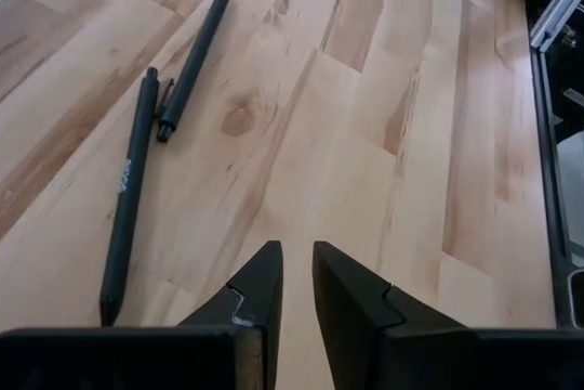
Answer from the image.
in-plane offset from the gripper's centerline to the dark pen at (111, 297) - left 0.08m, down 0.04m
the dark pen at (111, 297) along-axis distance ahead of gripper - 0.03m
